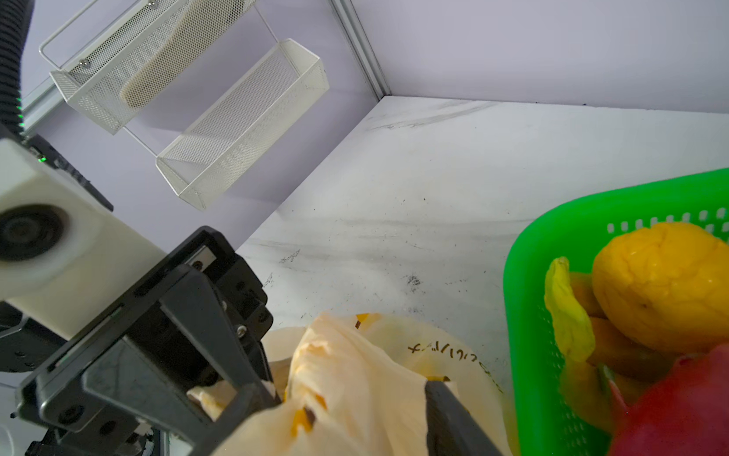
What margin of depth does the surface at (94, 92) have over the surface at (56, 207)?
=> Around 27.5 centimeters.
Depth estimate for the surface at (369, 284), please.
=> Around 40.2 centimeters.
how far away is the surface at (253, 81) from the camera in this shot
=> Around 57.2 centimeters.
Report the depth value at the surface at (394, 283).
=> Around 38.5 centimeters.
Depth to the surface at (33, 246), please.
=> Around 8.3 centimeters.
What depth would a depth sensor at the camera report for the surface at (44, 165)?
=> Around 8.0 centimeters.
